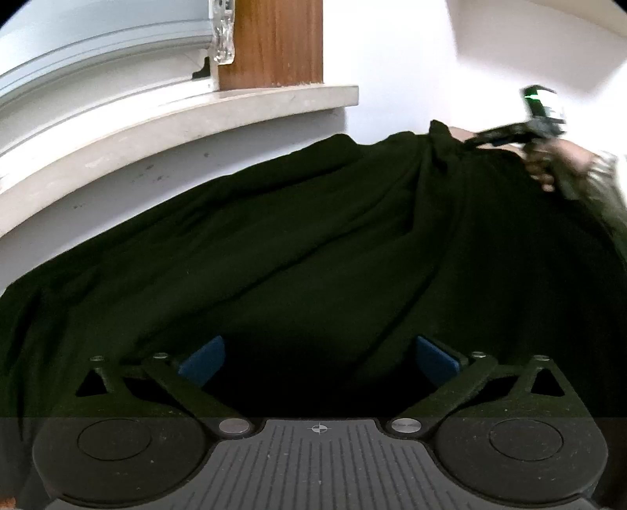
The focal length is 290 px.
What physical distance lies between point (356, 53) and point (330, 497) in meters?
0.460

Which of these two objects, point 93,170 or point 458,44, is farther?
point 458,44

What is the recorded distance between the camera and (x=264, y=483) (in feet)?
0.140

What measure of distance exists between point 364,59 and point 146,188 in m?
0.355

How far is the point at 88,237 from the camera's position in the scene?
18.6 centimetres

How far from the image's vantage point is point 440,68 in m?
0.543

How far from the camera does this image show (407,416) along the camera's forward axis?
0.206 feet

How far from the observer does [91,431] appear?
0.149 feet

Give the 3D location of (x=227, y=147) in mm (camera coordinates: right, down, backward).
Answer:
(-88, -117, -261)

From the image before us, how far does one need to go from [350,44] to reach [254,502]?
0.456 m

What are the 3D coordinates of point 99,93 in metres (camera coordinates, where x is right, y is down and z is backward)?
(-0.222, -0.176, -0.197)

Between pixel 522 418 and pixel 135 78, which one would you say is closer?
pixel 522 418

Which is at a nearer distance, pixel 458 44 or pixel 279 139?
pixel 279 139

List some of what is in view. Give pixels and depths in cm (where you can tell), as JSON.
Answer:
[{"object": "wooden post", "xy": [274, 43], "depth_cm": 23.0}, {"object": "pale stone window sill", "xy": [195, 114]}]

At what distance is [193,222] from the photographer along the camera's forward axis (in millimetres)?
229

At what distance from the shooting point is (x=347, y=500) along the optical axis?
0.039 m

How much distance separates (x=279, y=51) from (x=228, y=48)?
0.057 m

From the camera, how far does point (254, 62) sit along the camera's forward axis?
0.834ft
